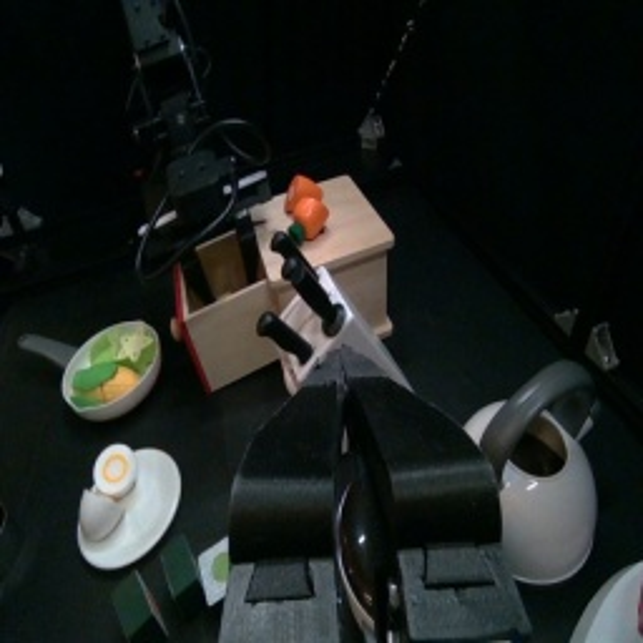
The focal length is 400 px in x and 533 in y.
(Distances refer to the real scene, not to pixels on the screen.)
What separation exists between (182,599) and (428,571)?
31.2 cm

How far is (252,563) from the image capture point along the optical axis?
0.071 meters

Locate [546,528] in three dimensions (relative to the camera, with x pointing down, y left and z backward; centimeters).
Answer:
(12.6, -17.9, -31.5)

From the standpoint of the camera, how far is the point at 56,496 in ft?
1.420

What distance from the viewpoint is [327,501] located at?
72mm

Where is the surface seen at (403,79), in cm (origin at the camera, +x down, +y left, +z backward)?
(-39.1, -17.2, -85.0)

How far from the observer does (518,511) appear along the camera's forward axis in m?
0.319

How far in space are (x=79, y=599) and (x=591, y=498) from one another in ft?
1.508

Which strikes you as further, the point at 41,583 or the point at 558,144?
the point at 558,144

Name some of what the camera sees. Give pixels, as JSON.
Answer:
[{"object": "box", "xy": [282, 297]}]

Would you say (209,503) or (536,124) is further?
(536,124)

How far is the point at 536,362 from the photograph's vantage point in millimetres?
497

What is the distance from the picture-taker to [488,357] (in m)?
0.510

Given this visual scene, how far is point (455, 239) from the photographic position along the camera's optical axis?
2.309 ft

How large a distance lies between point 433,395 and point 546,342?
0.173m

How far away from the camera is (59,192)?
0.869 metres

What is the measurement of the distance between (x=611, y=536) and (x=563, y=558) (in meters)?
0.070

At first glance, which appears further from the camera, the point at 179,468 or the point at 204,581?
the point at 179,468
